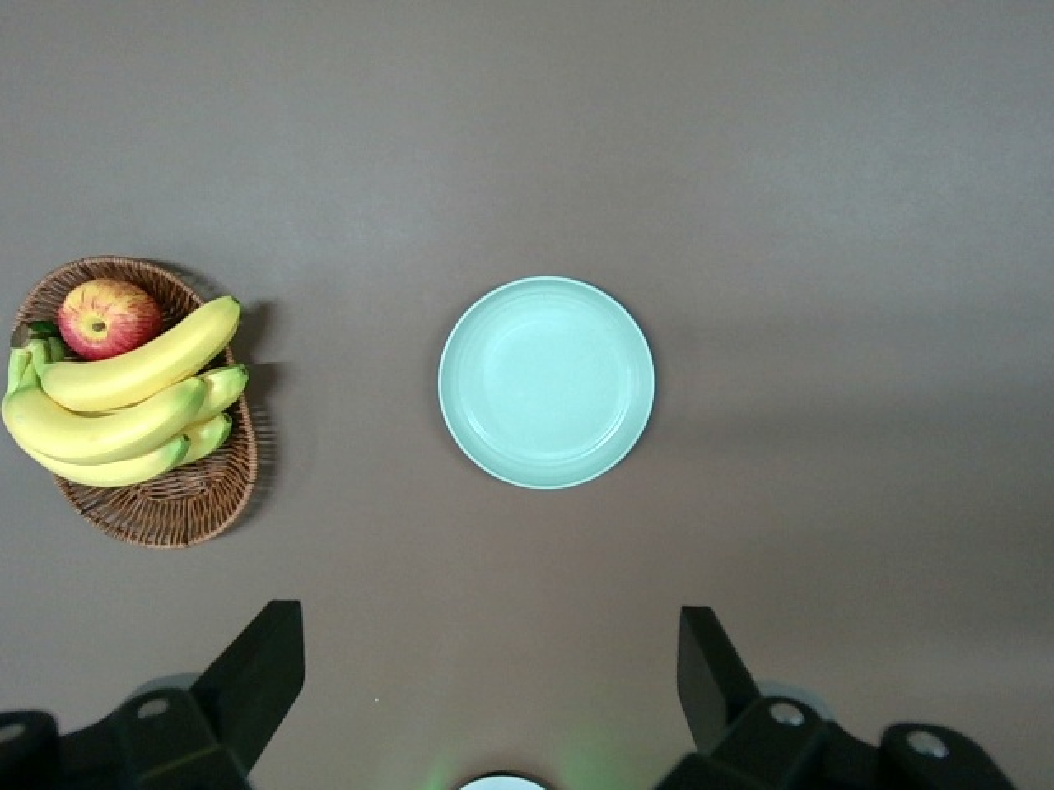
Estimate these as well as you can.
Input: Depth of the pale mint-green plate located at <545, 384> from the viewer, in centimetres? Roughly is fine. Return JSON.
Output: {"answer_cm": 61}
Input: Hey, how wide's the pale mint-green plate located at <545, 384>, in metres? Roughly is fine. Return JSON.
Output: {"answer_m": 0.20}
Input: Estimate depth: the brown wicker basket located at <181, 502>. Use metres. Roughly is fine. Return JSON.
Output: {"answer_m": 0.63}
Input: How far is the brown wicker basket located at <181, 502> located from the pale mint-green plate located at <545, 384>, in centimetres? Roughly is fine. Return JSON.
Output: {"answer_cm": 38}
